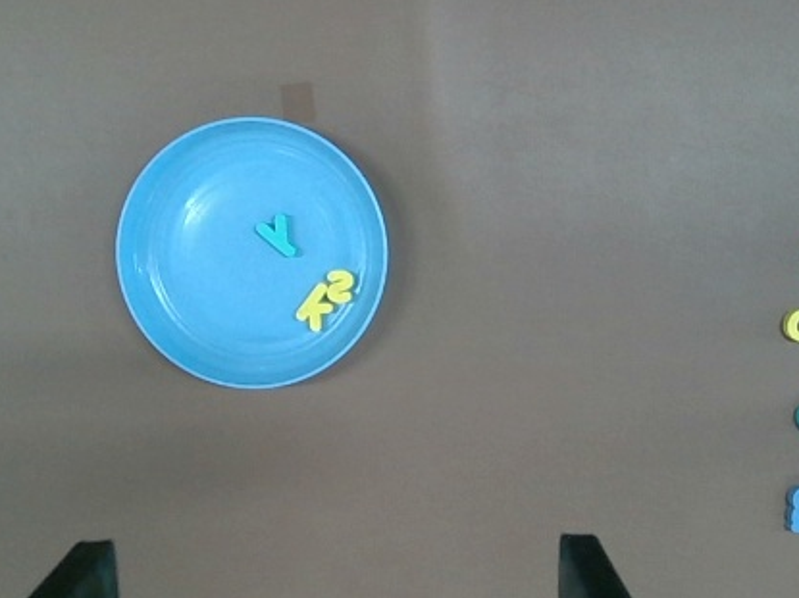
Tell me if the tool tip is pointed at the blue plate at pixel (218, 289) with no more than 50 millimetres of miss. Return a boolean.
False
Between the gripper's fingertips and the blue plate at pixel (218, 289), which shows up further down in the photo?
The gripper's fingertips.
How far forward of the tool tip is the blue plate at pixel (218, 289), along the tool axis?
402 millimetres.
